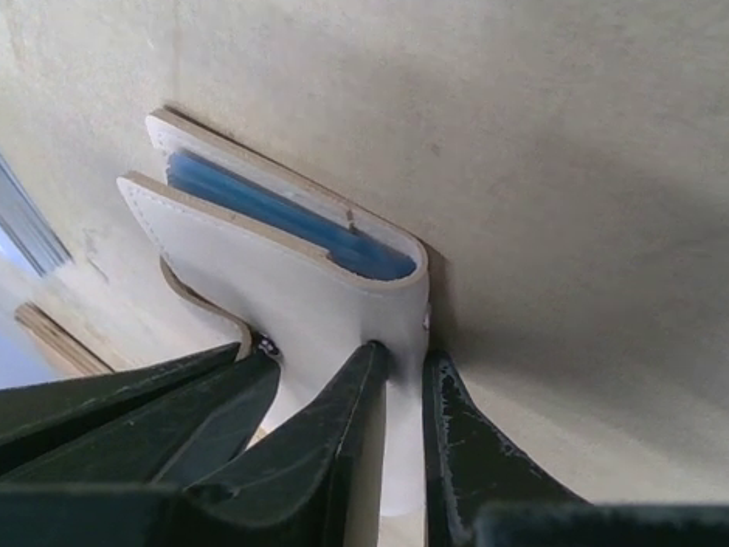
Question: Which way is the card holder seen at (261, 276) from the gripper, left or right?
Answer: left

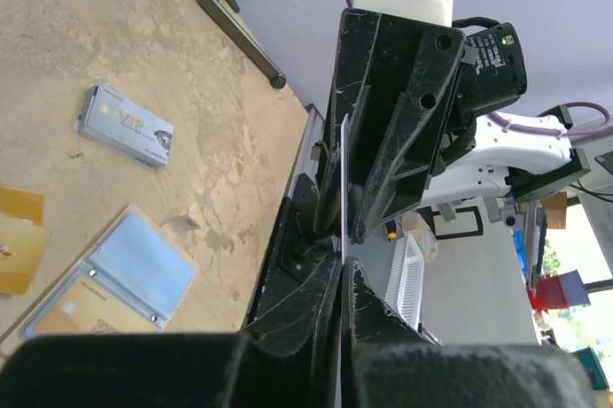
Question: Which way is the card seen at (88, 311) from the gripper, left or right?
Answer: left

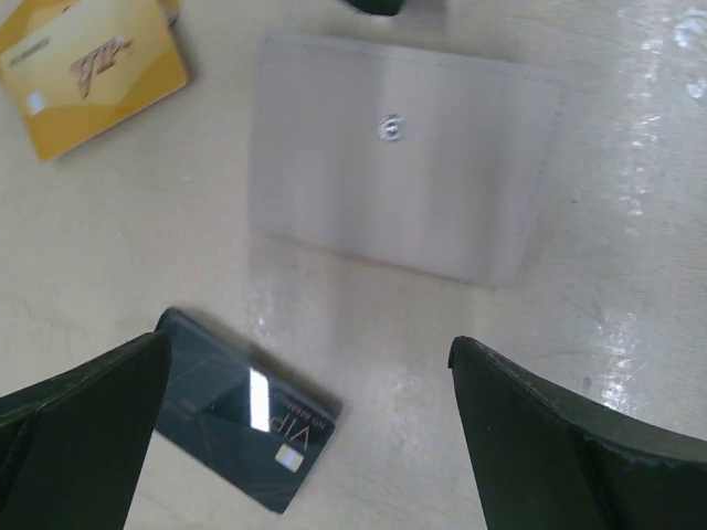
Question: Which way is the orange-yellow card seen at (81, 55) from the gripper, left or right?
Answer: left

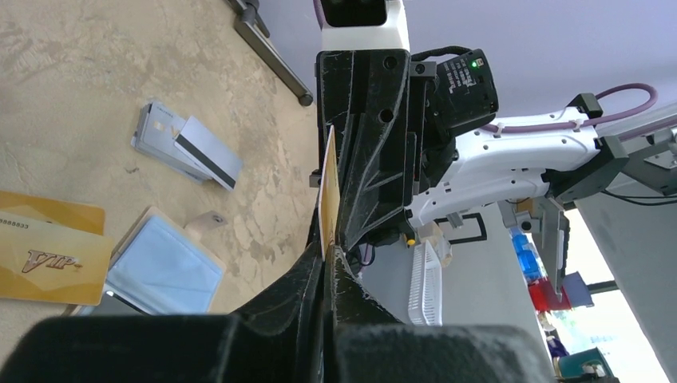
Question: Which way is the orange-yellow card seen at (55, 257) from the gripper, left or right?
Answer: left

